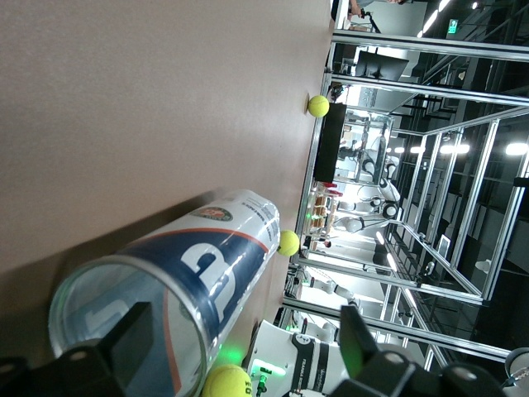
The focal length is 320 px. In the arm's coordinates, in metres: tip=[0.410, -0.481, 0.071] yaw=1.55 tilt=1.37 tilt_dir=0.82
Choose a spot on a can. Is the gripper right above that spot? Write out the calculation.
Can: at (207, 265)
Going straight down, the gripper lands at: (123, 291)
Gap right in the image ≈ 0.013 m
Gap up in the image ≈ 0.025 m
Image right, in the arm's axes = (cos(yaw), sin(yaw)) = (cos(1.55), sin(1.55)) = (0.021, 1.000)
Image up, in the arm's axes = (-sin(yaw), cos(yaw)) = (-1.000, 0.021)
Move = gap right * image right + gap up * image up = 0.013 * (0.021, 1.000) + 0.025 * (-1.000, 0.021) = (-0.025, 0.014) m
New position = tip + move = (0.410, -0.481) + (-0.025, 0.014) = (0.385, -0.467) m
Distance to move = sqrt((-0.025)^2 + 0.014^2) = 0.029 m
Lined up (within 0.02 m)? 0.029 >= 0.02, so no
